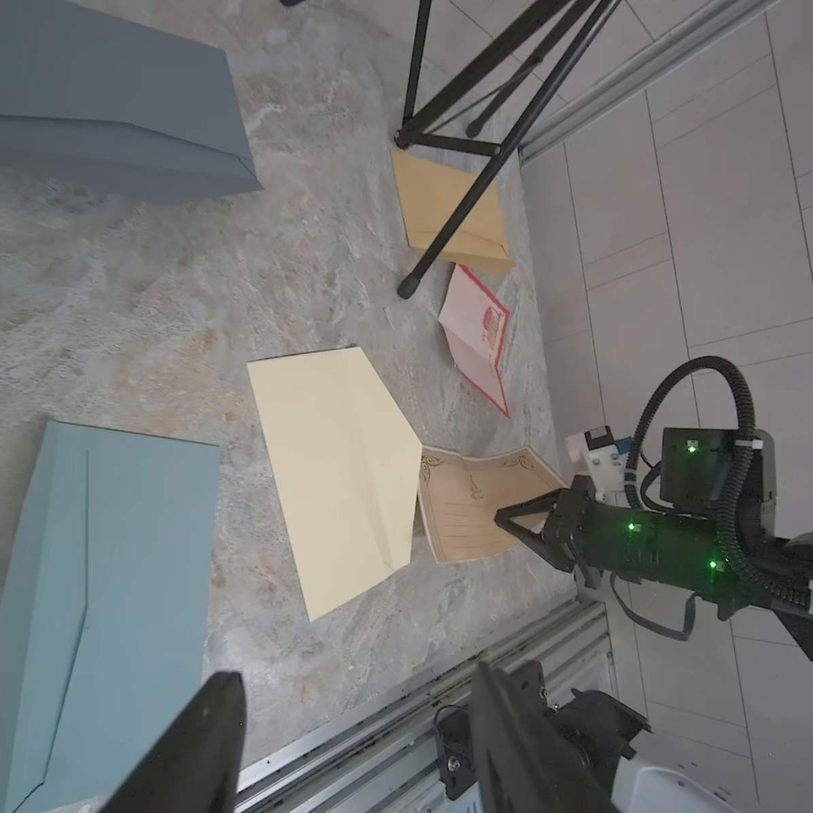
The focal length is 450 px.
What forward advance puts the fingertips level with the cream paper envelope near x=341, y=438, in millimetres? 326 millimetres.
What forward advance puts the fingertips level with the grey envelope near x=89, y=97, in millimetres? 334 millimetres.
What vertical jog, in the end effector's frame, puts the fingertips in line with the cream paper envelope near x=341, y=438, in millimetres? Down by 120 millimetres.
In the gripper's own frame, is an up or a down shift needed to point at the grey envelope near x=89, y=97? Up.
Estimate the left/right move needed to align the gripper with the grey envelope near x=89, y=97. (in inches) Left by 7.8 inches.
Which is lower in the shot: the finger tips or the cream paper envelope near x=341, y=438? The finger tips.
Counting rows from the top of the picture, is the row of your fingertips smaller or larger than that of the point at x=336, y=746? Smaller.
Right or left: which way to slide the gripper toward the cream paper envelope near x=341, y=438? Left.
